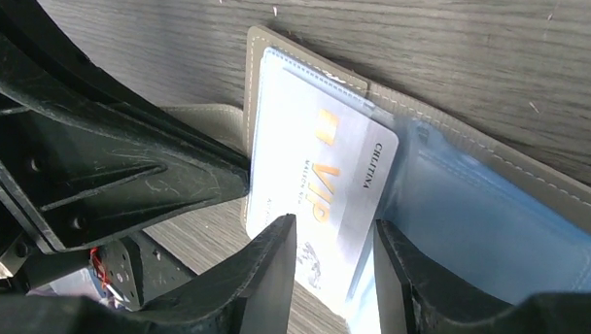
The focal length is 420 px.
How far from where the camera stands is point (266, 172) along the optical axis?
0.575 feet

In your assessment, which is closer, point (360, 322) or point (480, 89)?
point (480, 89)

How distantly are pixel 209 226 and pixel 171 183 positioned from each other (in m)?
0.077

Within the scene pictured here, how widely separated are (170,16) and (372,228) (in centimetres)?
14.8

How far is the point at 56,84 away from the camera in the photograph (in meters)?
0.161

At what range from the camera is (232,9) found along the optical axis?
0.586 ft

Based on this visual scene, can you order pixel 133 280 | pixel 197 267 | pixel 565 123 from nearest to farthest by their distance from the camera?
1. pixel 565 123
2. pixel 197 267
3. pixel 133 280

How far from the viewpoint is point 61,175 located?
17.7cm

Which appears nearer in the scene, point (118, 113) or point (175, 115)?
point (118, 113)

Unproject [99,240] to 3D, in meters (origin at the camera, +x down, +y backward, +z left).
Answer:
(0.031, -0.186, 0.083)

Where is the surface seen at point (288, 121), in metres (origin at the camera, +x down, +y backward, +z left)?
(-0.017, -0.157, 0.002)

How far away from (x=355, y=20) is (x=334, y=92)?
24 millimetres

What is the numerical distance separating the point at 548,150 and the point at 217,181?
5.02 inches

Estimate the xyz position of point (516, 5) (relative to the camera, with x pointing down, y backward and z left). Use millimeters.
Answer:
(-40, -99, -54)

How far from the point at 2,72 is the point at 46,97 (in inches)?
0.54

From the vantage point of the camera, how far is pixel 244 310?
0.244ft

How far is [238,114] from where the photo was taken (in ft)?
0.644

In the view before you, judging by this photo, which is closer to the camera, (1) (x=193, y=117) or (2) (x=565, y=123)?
(2) (x=565, y=123)

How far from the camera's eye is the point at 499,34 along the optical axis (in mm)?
104

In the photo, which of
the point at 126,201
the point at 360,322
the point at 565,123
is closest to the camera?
the point at 565,123

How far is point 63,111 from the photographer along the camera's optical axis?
0.512 feet

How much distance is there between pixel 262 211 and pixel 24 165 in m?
0.091

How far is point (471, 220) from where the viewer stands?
0.384ft
